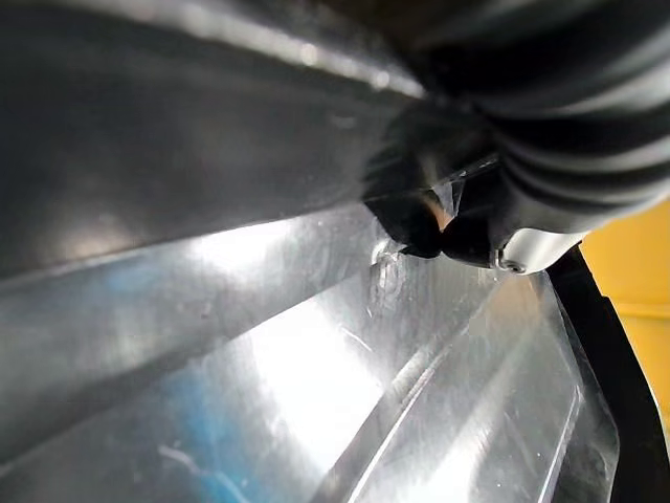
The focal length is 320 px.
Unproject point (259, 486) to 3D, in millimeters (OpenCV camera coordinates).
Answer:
(-16, 43, 60)

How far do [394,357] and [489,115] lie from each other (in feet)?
0.227

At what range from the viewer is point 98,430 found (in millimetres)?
49

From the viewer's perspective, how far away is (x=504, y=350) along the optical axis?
0.432ft

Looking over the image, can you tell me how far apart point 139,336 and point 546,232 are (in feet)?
0.252

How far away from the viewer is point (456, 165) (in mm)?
77

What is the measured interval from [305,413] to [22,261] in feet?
0.182

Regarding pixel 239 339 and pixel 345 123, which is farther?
pixel 239 339

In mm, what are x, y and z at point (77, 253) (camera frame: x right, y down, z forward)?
(-41, -1, 48)

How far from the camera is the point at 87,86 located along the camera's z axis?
0.023 m

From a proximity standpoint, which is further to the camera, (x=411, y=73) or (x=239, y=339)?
(x=239, y=339)

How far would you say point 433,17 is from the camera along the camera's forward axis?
0.111 ft

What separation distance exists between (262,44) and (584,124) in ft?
0.127

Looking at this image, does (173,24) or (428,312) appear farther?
(428,312)

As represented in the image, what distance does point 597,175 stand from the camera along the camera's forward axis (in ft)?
0.144

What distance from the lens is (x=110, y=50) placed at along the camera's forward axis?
0.022m

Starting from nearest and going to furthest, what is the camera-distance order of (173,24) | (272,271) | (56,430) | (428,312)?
(173,24) < (56,430) < (272,271) < (428,312)

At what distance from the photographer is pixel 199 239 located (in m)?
0.061

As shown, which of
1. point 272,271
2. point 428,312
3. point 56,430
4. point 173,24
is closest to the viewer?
point 173,24

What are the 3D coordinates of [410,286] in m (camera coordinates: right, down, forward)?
(0.022, 0.008, 0.101)

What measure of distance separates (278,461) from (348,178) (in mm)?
58

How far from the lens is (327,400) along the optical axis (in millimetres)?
74

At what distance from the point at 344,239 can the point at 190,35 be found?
62 mm
